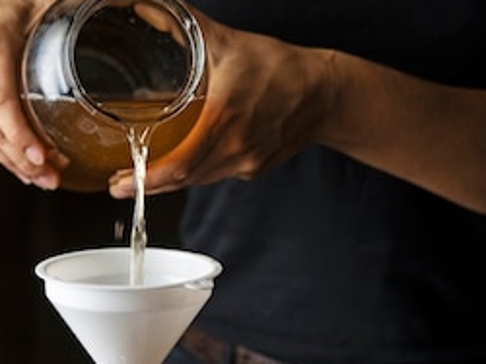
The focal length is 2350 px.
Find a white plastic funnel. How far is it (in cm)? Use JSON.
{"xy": [129, 306], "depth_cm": 138.3}
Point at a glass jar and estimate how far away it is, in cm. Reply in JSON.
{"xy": [113, 76], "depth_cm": 158.6}
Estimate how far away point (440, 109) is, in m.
1.705
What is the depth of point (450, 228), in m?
1.858
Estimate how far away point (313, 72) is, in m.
1.617
